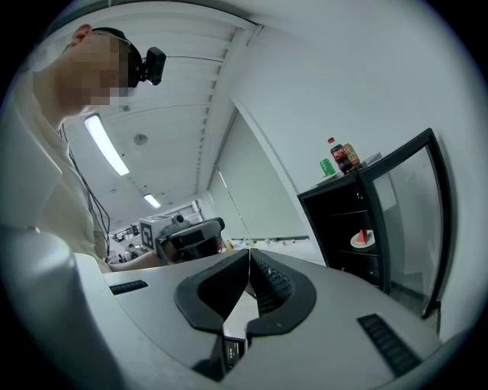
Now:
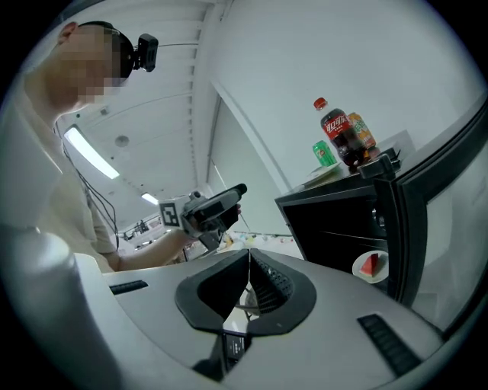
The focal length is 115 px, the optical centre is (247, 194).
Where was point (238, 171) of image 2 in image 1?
[246, 179]
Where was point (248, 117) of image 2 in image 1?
[266, 135]
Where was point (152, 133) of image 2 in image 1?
[166, 136]
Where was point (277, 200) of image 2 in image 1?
[299, 195]
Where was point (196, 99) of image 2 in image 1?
[213, 111]
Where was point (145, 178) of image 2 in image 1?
[149, 179]
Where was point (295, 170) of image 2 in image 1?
[303, 179]
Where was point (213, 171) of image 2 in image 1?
[216, 179]
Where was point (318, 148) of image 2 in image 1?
[323, 164]
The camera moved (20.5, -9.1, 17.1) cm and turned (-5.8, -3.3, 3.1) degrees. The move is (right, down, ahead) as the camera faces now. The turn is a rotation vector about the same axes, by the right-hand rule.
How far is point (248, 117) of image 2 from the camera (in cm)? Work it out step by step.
Match in image 1: (266, 135)
Lens distortion: too large to triangulate
Estimated depth ≈ 83.9 cm
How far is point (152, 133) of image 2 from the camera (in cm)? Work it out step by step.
Match in image 1: (166, 136)
Lens distortion: too large to triangulate
Estimated depth ≈ 155.9 cm
